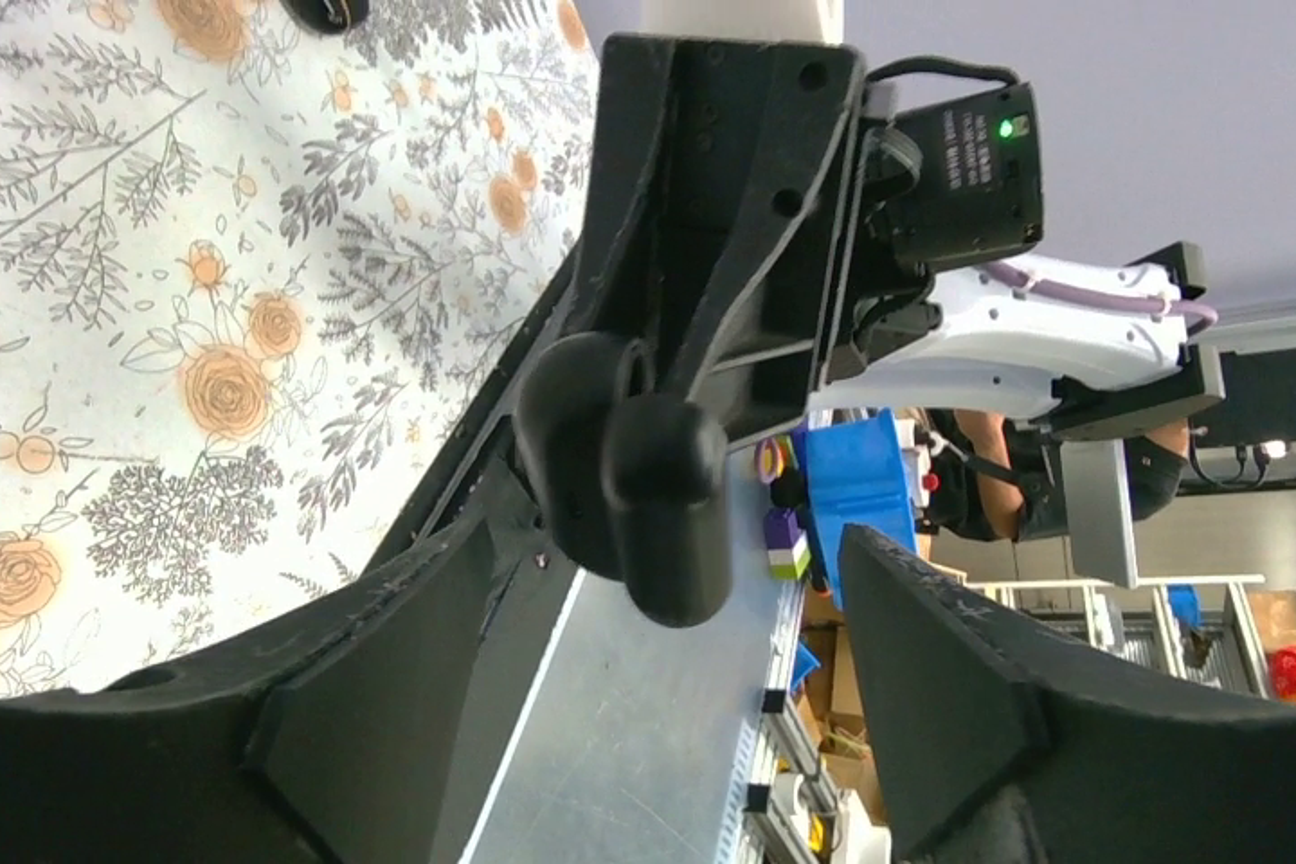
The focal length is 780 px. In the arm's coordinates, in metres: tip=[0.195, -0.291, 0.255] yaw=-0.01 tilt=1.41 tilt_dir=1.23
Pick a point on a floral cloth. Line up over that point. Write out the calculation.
Floral cloth: pixel (245, 211)
Going straight down, the gripper lands at: (659, 537)
Offset right in the image ≈ 0.047 m (measured in the arm's xy plane; from this camera angle, the point appears left of the landing spot)
Offset up in the image ≈ 0.180 m
Image right, in the arm's axes = (cos(yaw), sin(yaw)) = (cos(-0.01), sin(-0.01)) = (1.000, -0.010)
Image up, in the arm's axes = (-sin(yaw), cos(yaw)) = (0.010, 1.000)
Move = offset right × image right + offset up × image up = 0.047 × (1.000, -0.010) + 0.180 × (0.010, 1.000) = (0.049, 0.180) m
Goal = tip + move = (0.195, -0.291) + (0.049, 0.180) = (0.244, -0.111) m
Length of the move = √(0.049² + 0.180²) = 0.187 m
Already lined up (within 0.02 m)? 0.187 ≥ 0.02, so no
